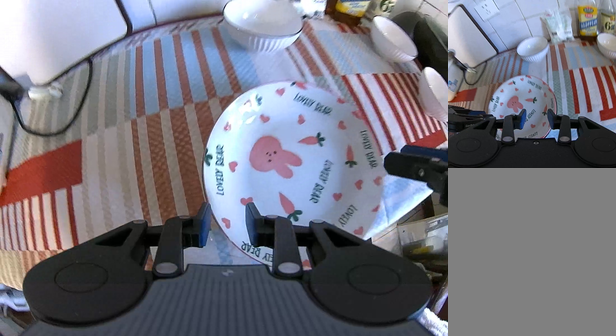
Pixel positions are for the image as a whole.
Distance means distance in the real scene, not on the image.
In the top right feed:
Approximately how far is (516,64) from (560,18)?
0.270 meters

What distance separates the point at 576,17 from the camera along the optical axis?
0.977 feet

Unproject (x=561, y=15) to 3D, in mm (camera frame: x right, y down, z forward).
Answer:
(110, -272, 298)

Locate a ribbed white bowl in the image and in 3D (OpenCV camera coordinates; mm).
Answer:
(532, 48), at (2, -141, 366)

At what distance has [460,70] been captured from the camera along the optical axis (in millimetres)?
533

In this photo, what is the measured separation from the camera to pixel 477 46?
16.69 inches

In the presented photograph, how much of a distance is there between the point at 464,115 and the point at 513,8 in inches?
15.57

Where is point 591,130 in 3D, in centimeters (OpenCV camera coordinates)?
(4.6, 3.5, 5.8)

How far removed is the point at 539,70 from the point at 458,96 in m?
0.524

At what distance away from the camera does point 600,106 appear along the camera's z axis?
0.672 ft

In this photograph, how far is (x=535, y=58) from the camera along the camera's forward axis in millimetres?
311

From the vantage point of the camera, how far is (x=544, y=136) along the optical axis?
17.6 cm

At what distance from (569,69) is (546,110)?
0.510 feet

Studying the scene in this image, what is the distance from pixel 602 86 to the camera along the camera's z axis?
0.227 meters

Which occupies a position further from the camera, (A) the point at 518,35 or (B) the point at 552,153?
(A) the point at 518,35

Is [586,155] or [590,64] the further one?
[590,64]

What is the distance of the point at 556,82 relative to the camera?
0.289m

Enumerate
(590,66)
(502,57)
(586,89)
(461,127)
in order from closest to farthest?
1. (461,127)
2. (586,89)
3. (590,66)
4. (502,57)
